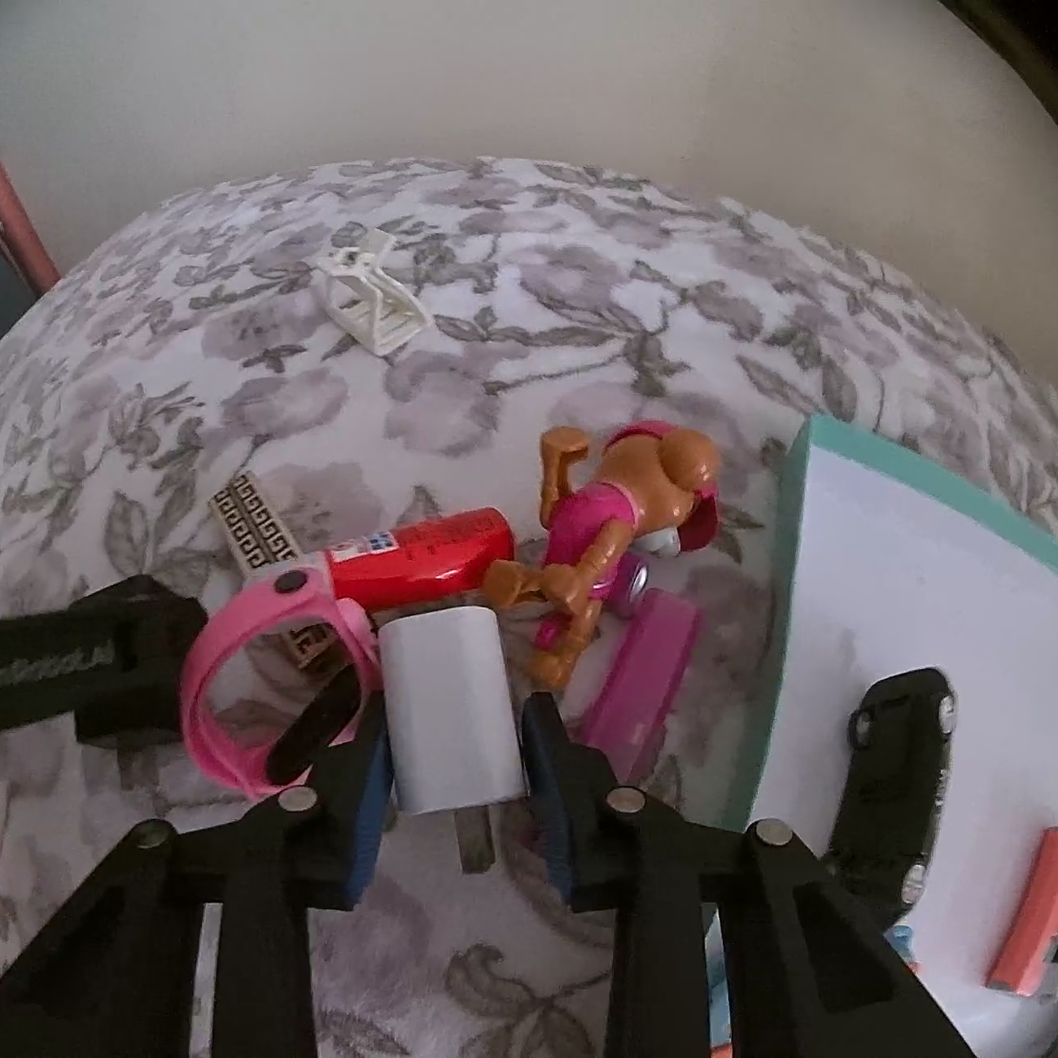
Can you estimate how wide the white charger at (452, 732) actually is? Approximately 2.5 cm.
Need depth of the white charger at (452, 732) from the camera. Approximately 9.2 cm.
